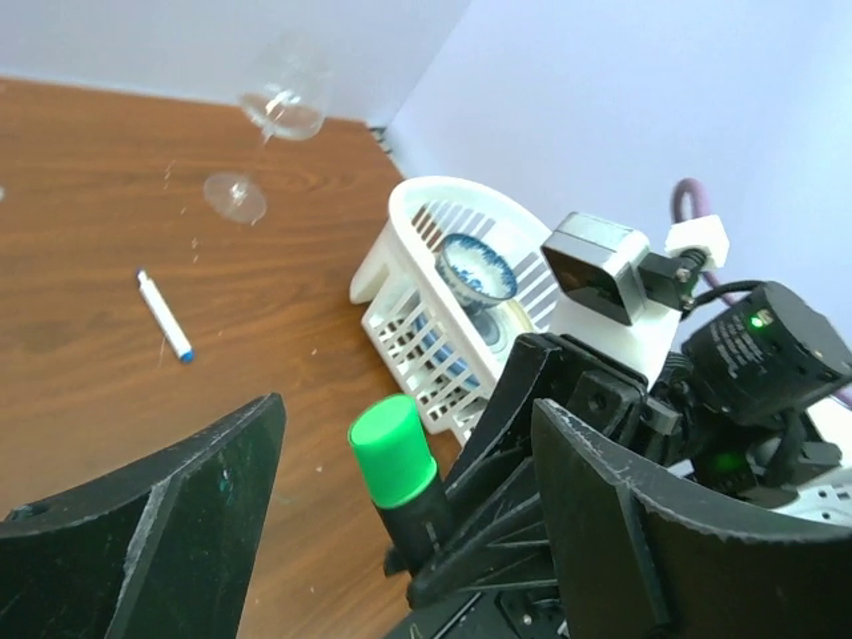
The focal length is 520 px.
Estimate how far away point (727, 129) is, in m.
0.666
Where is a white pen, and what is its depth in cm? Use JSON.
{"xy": [161, 312], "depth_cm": 50.8}
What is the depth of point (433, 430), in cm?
61.0
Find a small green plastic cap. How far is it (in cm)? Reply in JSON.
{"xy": [397, 465], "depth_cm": 17.1}
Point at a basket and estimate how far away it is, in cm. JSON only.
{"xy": [439, 360], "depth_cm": 57.9}
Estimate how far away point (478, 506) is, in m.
0.234
